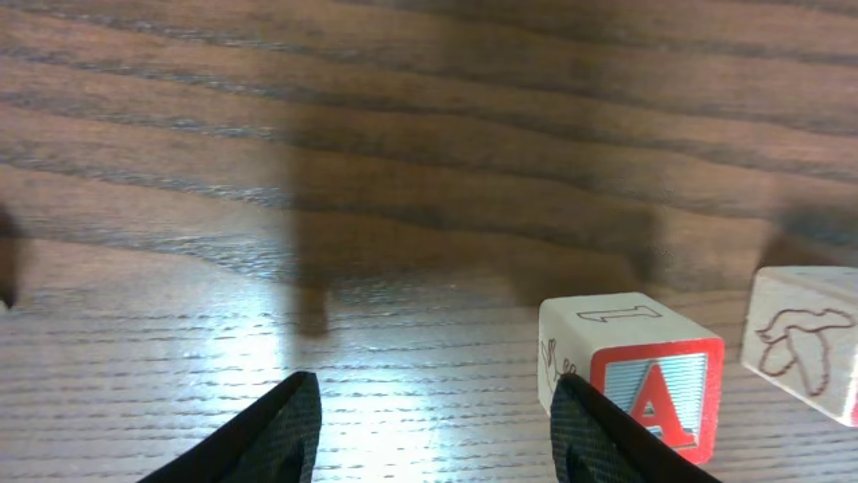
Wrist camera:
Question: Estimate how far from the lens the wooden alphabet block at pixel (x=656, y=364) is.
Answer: Approximately 8.9 cm.

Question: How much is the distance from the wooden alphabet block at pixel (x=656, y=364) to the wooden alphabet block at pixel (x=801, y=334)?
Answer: Approximately 5.0 cm.

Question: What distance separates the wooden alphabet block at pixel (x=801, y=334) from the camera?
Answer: Approximately 10.8 cm.

